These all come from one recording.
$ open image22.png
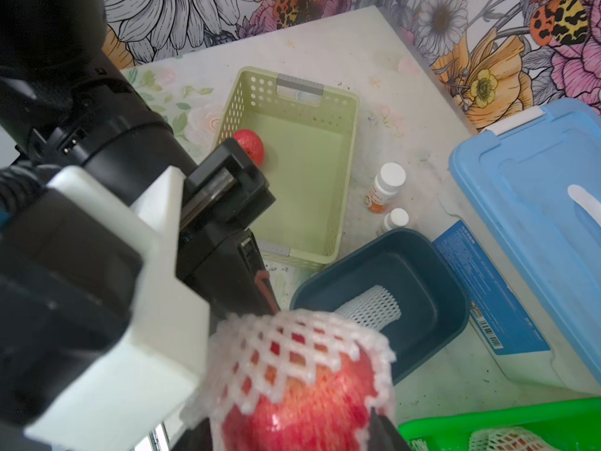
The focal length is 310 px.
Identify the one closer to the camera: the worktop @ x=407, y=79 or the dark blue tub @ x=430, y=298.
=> dark blue tub
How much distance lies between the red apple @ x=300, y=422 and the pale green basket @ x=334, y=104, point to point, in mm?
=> 541
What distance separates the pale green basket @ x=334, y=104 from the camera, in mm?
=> 568
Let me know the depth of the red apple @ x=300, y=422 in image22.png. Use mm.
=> 92
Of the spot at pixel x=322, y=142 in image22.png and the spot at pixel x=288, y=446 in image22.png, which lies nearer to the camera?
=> spot at pixel x=288, y=446 in image22.png
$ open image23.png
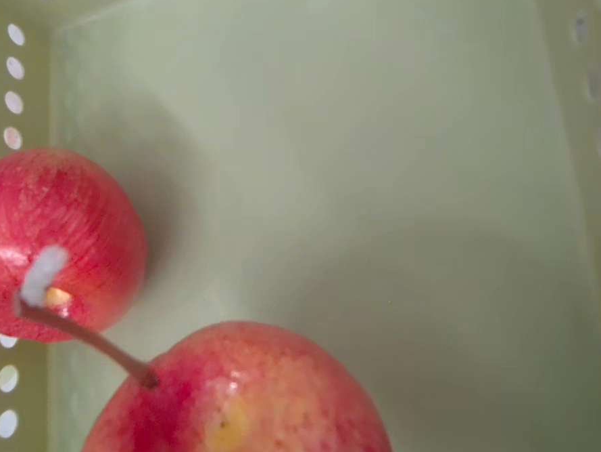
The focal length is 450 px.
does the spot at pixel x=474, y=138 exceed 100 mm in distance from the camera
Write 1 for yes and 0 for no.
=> 1
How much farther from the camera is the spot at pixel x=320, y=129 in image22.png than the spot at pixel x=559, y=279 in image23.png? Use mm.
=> 469
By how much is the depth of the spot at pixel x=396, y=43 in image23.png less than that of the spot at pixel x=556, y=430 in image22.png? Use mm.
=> 277
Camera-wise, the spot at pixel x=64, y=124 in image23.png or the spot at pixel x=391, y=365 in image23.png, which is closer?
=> spot at pixel x=391, y=365 in image23.png
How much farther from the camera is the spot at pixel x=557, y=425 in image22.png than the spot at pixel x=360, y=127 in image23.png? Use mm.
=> 281
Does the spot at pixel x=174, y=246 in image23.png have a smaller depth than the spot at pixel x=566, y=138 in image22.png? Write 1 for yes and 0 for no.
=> 1
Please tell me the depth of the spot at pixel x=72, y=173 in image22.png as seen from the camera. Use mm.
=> 73
